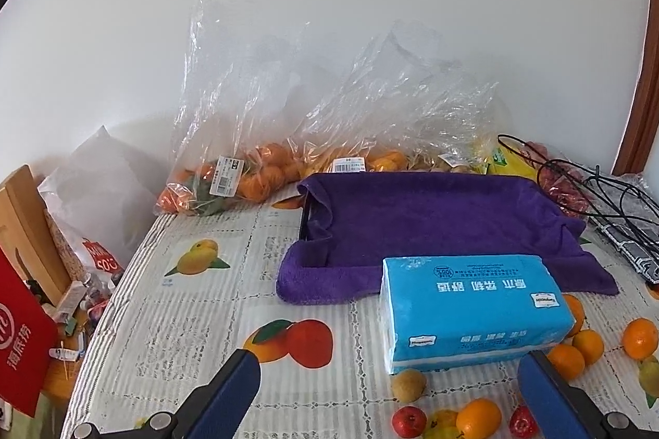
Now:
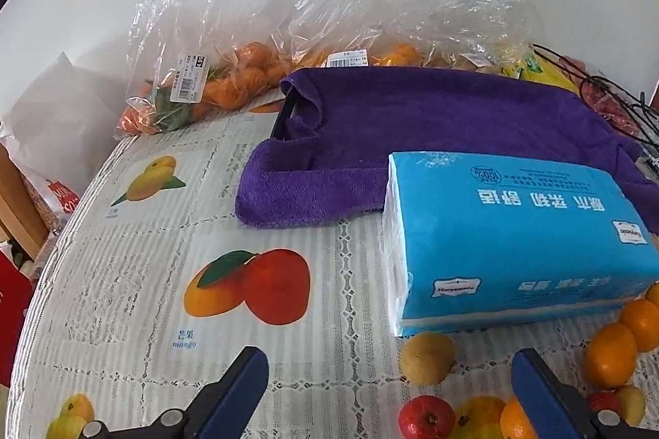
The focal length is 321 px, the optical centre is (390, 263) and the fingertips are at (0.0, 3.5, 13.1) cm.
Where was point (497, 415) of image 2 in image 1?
[455, 419]
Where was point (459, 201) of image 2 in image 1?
[425, 291]
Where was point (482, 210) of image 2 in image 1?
[438, 296]
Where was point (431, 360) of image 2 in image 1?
[410, 385]
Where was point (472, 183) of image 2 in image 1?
[433, 279]
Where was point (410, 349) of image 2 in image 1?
[397, 379]
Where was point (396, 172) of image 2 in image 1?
[387, 272]
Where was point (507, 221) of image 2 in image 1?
[454, 301]
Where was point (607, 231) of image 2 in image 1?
[525, 301]
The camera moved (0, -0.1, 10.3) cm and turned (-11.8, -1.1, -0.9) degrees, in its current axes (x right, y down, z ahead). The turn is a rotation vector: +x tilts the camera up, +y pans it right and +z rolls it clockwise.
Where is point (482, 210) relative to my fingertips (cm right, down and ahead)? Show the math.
Match in image 1: (438, 296)
Lens distortion: small
Without the rotation = (438, 296) rotated by (11.8, 1.1, 0.9) degrees = (444, 230)
Disparity in x = 444 - 482 = -38 px
Pixels from centre = 444 - 390 = 54 px
Depth = (focal length * move right - pixels from centre * move ahead) / disparity = (321 * 0 - 54 * 10.3) / (-38) = (0 - 556.2) / (-38) = -556.2 / (-38) = 14.6 cm
Right of the camera = (x - centre x) * depth / focal length = (482 - 390) * 14.6 / 321 = 4.2 cm
Down from the camera = (y - centre y) * depth / focal length = (210 - 263) * 14.6 / 321 = -2.4 cm
From the fingertips = (right, down, depth) - fingertips = (4.2, -2.4, 14.6) - (0.0, 3.5, 13.1) = (4.2, -5.9, 1.5) cm
Between the fingers? no
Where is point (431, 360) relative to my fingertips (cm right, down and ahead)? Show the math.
Match in image 1: (410, 385)
Lens distortion: too large to triangulate
Estimated depth: about 13.8 cm
Right of the camera: about 1.8 cm
Down from the camera: about 4.4 cm
From the fingertips = (right, down, depth) - fingertips = (1.8, 4.4, 13.8) - (0.0, 3.5, 13.1) = (1.8, 0.9, 0.7) cm
Between the fingers? maybe
